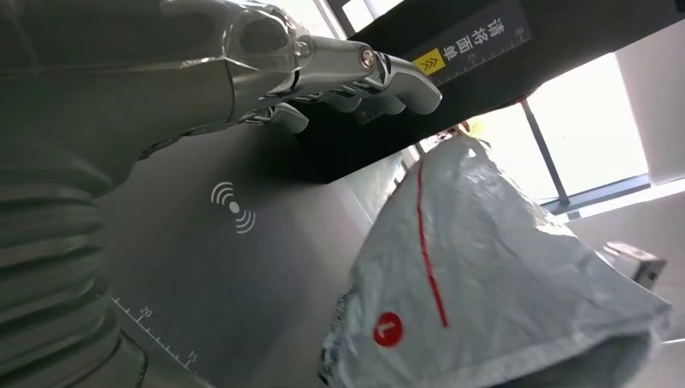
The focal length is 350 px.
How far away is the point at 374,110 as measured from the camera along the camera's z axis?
31.8 cm
